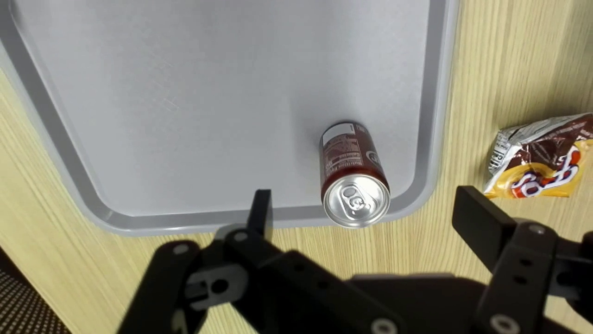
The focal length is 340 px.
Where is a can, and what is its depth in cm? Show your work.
Location: (348, 157)
Edges: (320, 185), (381, 164)
Size in the image = √((381 - 320)² + (185 - 164)²) = 65 px
True size ≈ 5.4 cm
Distance = focal length · true size / size in the image = 340 · 5.4 / 65 = 28.2 cm
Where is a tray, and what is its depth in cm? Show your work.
Location: (208, 93)
Edges: (30, 118), (444, 118)
Size in the image = 444 - 30 = 414 px
True size ≈ 41.4 cm
Distance = focal length · true size / size in the image = 340 · 41.4 / 414 = 34.0 cm
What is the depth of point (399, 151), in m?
0.368
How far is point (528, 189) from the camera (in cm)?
35.8
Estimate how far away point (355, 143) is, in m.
0.305
